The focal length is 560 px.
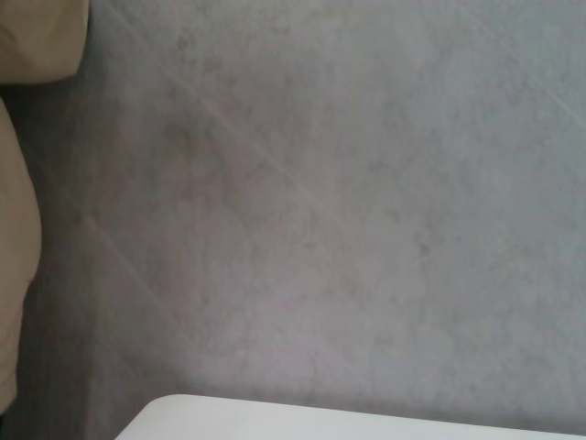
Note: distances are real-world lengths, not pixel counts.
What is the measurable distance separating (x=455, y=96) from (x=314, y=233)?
175 mm

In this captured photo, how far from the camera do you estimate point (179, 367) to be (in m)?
0.578

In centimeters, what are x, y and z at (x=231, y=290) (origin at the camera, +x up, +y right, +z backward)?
(-6.7, -5.5, -55.6)

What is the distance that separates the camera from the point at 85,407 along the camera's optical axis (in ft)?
1.993

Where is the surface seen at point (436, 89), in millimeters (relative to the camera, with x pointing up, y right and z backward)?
(117, 131, -492)

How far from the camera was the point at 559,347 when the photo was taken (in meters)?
0.494

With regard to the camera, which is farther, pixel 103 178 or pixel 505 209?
pixel 103 178

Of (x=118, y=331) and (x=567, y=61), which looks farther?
(x=118, y=331)

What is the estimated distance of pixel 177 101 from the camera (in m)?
0.546

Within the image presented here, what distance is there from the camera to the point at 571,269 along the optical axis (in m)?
0.484

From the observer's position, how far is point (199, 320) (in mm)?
567

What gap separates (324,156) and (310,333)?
0.563 ft

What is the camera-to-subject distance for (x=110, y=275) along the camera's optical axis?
58.4cm

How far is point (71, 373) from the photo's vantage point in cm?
60.7

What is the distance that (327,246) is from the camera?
52.9 cm

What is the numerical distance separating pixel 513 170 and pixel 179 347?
36.2cm

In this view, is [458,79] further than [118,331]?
No

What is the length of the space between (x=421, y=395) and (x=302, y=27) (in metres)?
0.358

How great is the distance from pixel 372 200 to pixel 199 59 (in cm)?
21.3

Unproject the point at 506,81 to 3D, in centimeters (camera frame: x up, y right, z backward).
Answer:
(12.0, 18.7, -47.9)

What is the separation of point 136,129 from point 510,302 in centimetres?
38.9
